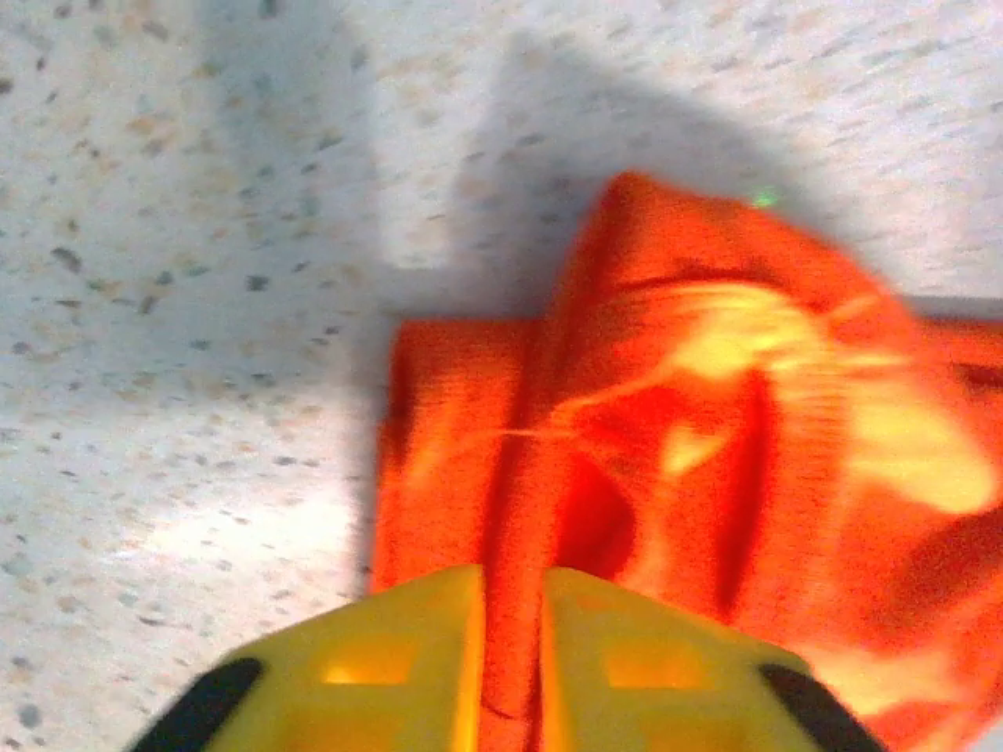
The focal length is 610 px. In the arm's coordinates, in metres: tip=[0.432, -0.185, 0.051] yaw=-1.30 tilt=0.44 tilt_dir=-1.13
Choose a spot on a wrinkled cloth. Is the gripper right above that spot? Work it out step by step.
Wrinkled cloth: pixel (726, 430)
Going straight down, the gripper lands at: (455, 512)
Offset right in the image: about 0.062 m
Offset up in the image: about 0.006 m
Image right, in the arm's axes = (cos(yaw), sin(yaw)) = (cos(-1.30), sin(-1.30)) = (0.267, -0.964)
Image up, in the arm's axes = (-sin(yaw), cos(yaw)) = (0.964, 0.267)
Move = offset right * image right + offset up * image up = 0.062 * (0.267, -0.964) + 0.006 * (0.964, 0.267) = (0.022, -0.058) m
New position = tip + move = (0.432, -0.185) + (0.022, -0.058) = (0.454, -0.243) m
Distance to move = sqrt(0.022^2 + (-0.058)^2) = 0.062 m
Lined up (within 0.02 m)? 0.062 >= 0.02, so no
